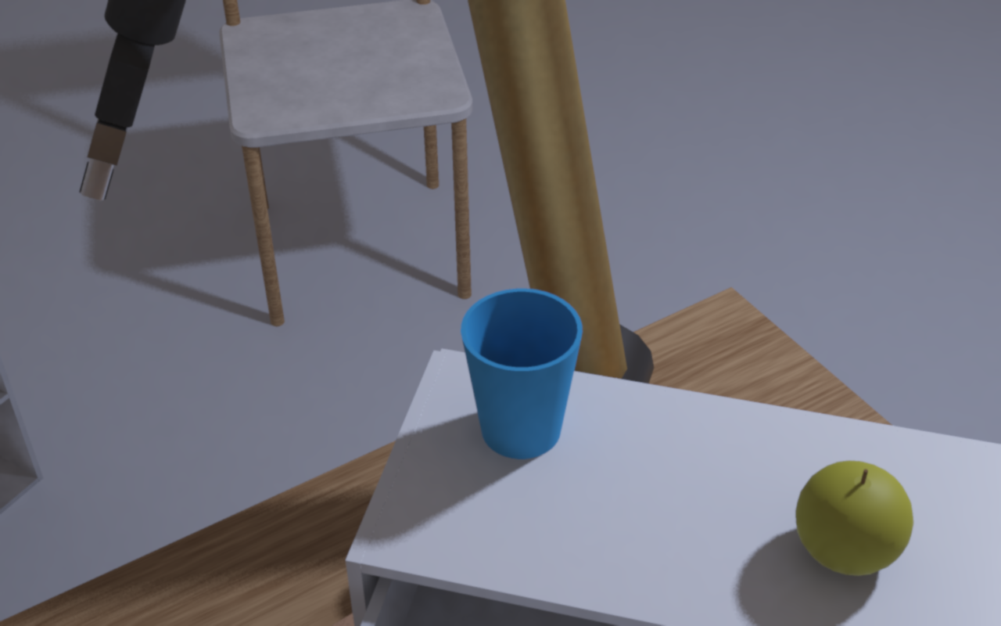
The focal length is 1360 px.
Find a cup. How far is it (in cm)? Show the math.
Pixel: (521, 394)
Endpoints: (495, 451), (530, 289)
Span in the image = sqrt((530 - 495)^2 + (451 - 289)^2) = 166 px
Physical span ≈ 10.6 cm
Distance from the camera = focal length * physical span / span in the image = 1360 * 10.6 / 166 = 86.8 cm
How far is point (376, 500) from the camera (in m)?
0.844
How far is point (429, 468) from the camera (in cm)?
86.4
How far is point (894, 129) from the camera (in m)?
3.201
